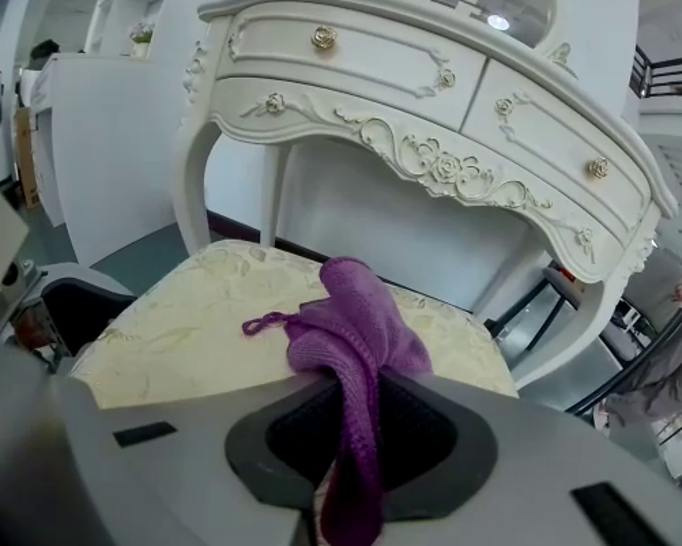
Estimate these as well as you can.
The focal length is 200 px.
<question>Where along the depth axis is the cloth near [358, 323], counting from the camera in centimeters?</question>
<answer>10.9 centimeters.</answer>
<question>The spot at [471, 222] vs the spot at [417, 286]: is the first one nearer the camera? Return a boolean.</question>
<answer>True</answer>
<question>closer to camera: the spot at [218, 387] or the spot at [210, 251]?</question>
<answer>The spot at [218, 387].</answer>
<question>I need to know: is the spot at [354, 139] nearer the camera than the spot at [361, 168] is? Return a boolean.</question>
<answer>True</answer>
